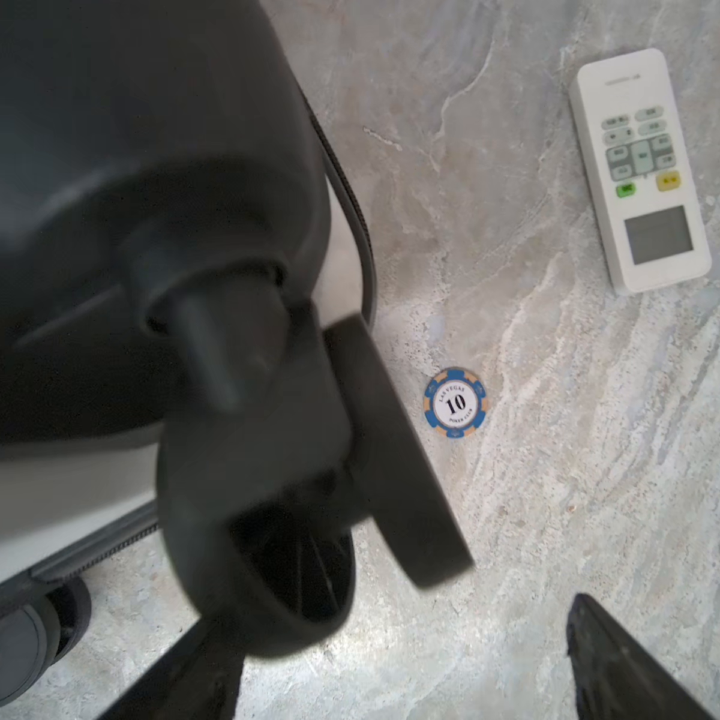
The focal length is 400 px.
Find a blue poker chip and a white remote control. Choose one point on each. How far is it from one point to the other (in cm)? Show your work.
Blue poker chip: at (456, 401), depth ~ 25.6 cm
White remote control: at (639, 169), depth ~ 24.3 cm
Difference across the image ~ 17.1 cm
Depth difference = 25.6 - 24.3 = 1.3 cm
Distance = sqrt(difference across the image**2 + depth difference**2) = sqrt(17.1**2 + 1.3**2) = 17.1 cm
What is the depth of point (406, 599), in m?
0.257
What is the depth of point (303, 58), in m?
0.259
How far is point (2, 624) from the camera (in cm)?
20.9
